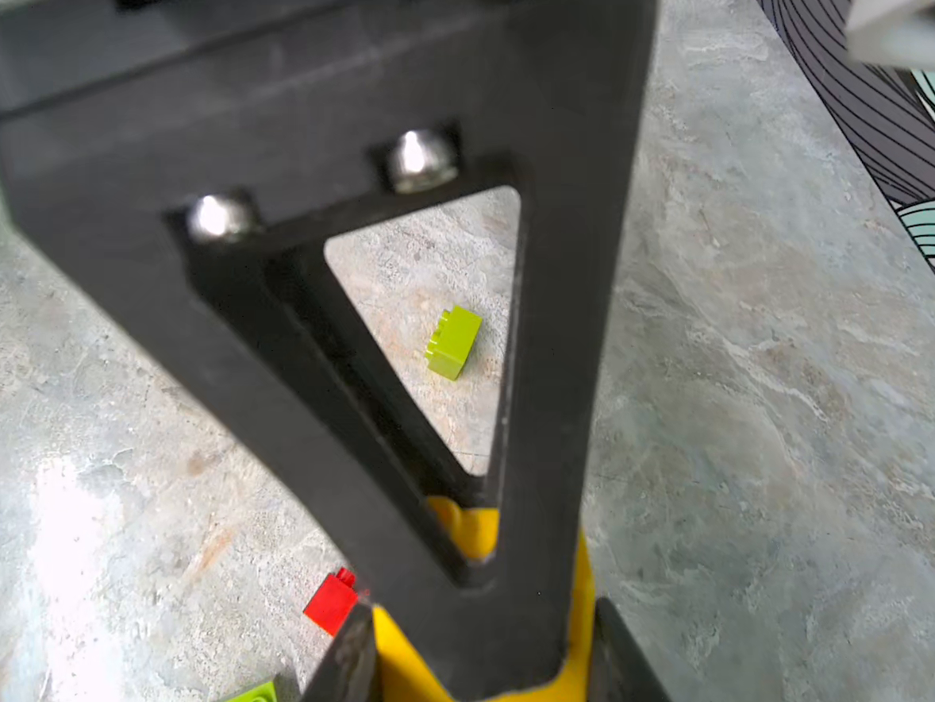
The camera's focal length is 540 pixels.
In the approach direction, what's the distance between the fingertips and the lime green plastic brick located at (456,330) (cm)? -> approx. 22.9 centimetres
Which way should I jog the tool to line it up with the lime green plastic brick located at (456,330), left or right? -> left
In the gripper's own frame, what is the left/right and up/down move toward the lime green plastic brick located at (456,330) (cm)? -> 1.3 centimetres left, 6.2 centimetres down
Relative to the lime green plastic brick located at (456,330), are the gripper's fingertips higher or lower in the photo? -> lower
